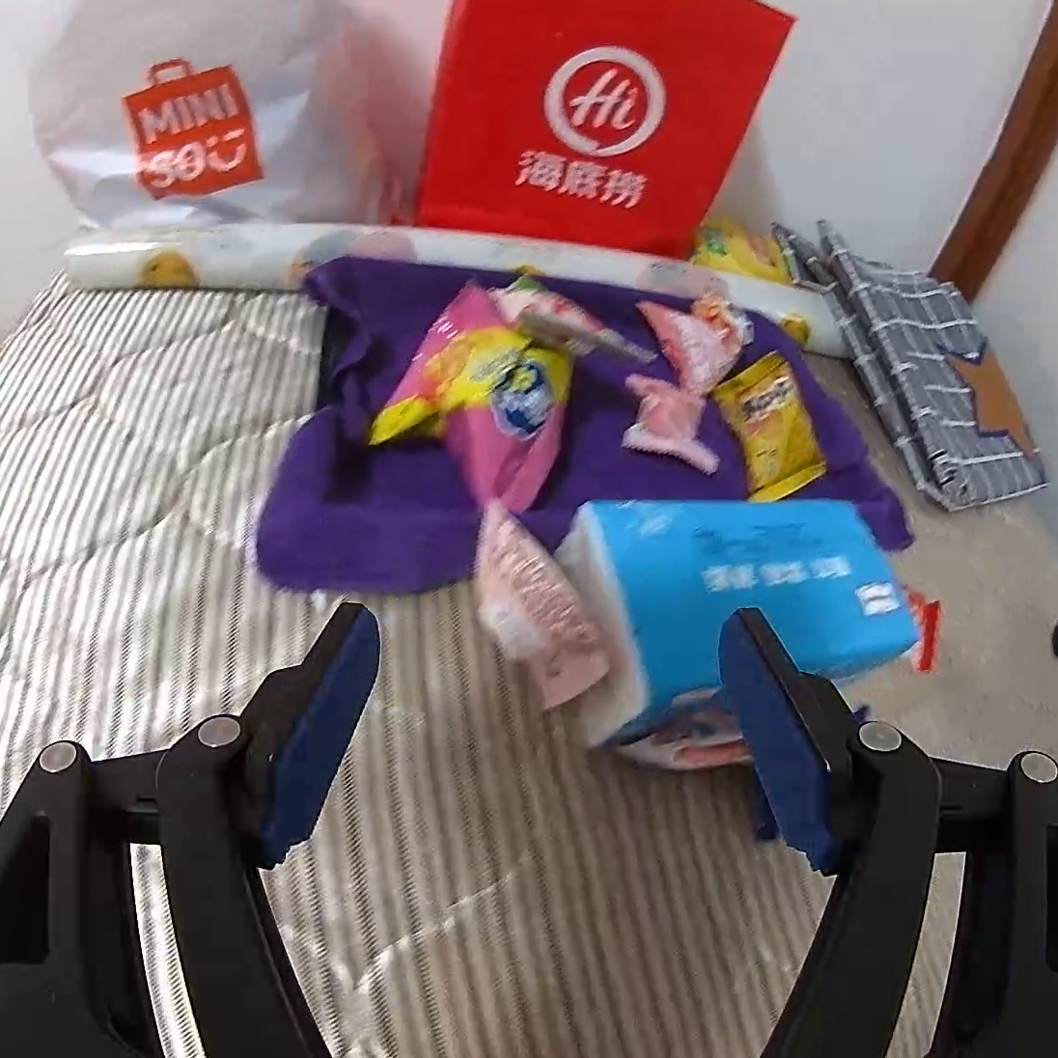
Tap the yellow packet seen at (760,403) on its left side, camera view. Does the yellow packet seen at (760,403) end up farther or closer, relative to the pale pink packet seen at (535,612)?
farther

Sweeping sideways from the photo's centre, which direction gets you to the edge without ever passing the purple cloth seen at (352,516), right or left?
right

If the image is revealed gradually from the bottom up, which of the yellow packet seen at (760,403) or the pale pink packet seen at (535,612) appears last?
the yellow packet

